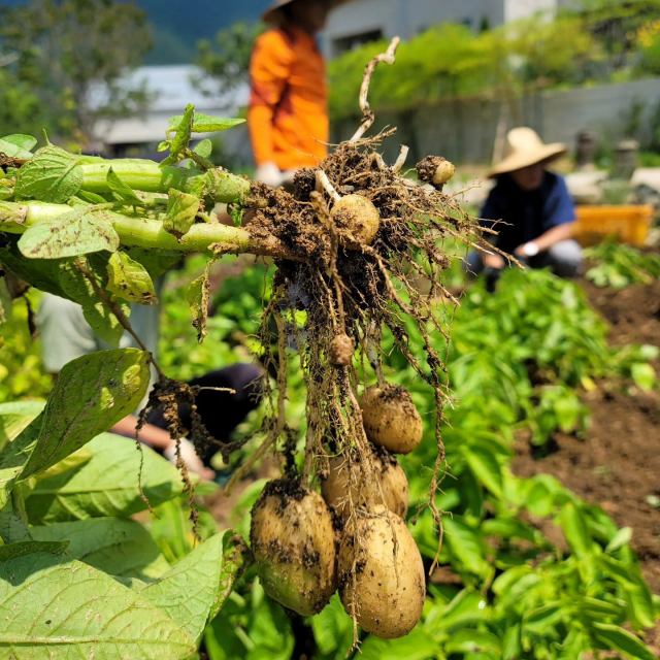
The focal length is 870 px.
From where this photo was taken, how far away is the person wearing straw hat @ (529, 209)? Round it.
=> Approx. 4.1 m.
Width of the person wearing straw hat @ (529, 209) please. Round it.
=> Approx. 0.4 m.
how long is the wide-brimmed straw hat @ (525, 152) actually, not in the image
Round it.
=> Approx. 0.4 m.
